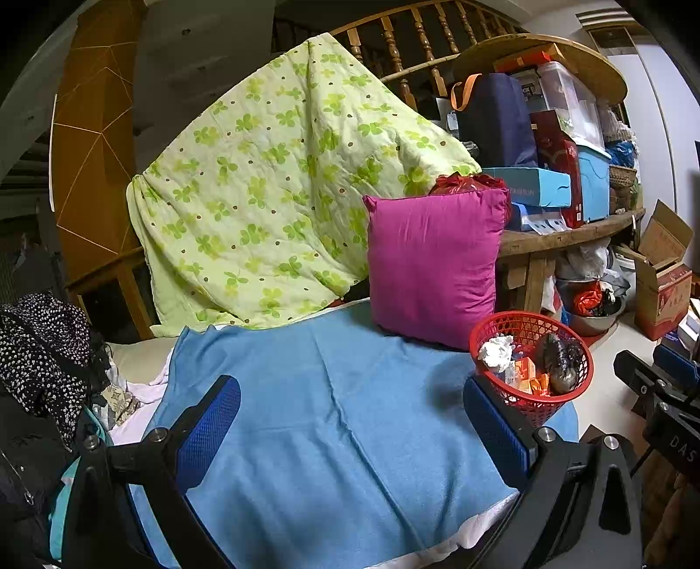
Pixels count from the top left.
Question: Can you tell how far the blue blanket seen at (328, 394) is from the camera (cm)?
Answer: Approx. 55.8 cm

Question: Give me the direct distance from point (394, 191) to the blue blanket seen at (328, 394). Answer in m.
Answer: Approx. 0.642 m

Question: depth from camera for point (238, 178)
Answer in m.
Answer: Approx. 1.035 m

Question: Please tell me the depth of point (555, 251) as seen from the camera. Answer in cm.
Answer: Approx. 67.9 cm

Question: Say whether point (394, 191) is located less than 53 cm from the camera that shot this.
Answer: No

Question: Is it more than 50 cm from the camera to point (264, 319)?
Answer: Yes

